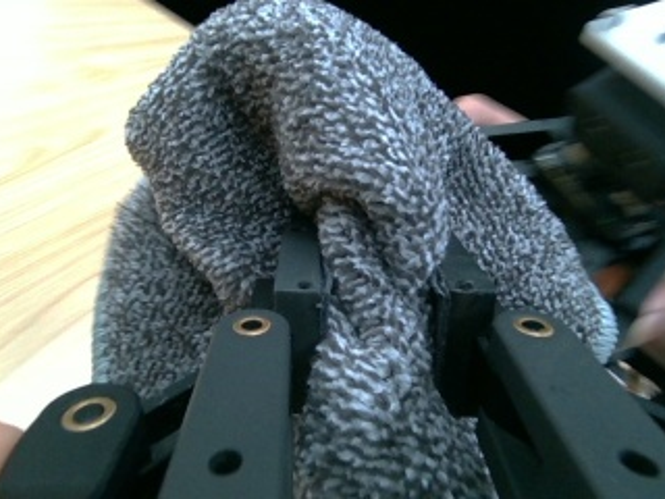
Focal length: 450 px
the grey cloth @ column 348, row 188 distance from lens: 86 mm
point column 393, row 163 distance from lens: 87 mm
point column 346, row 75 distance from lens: 90 mm
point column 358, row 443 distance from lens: 73 mm
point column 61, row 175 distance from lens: 262 mm
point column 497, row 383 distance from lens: 73 mm
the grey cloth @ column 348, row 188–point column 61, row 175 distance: 244 mm
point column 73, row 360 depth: 188 mm
